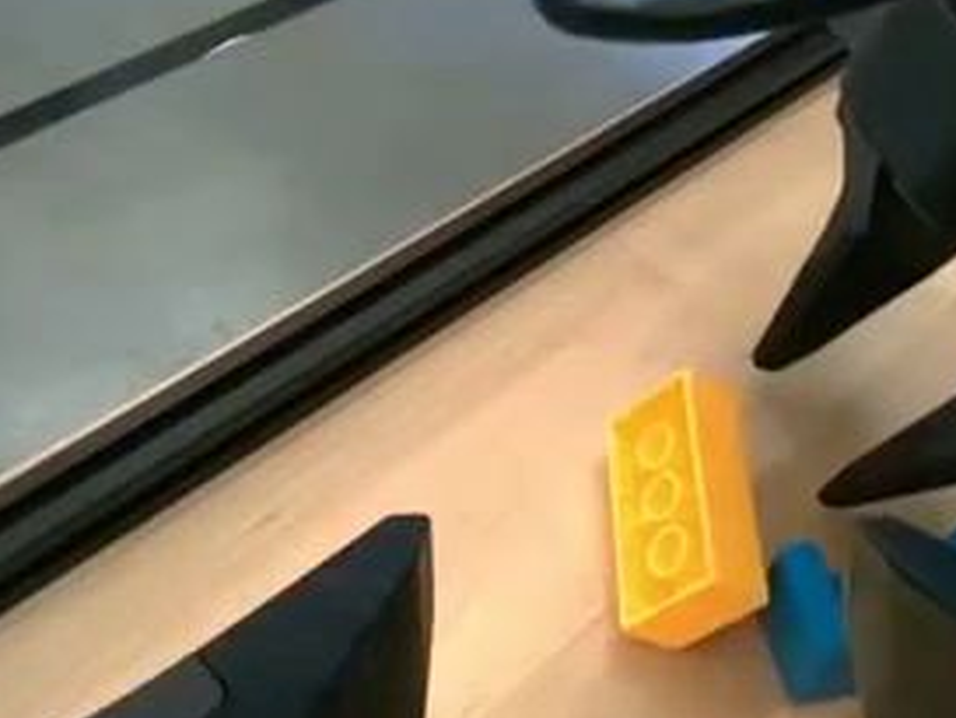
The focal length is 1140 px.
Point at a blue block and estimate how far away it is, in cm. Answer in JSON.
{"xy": [807, 625], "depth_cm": 27.5}
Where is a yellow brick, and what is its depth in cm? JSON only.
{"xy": [688, 548], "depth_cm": 27.9}
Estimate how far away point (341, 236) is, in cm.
159.0
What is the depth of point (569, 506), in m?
0.31
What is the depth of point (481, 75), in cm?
185.8
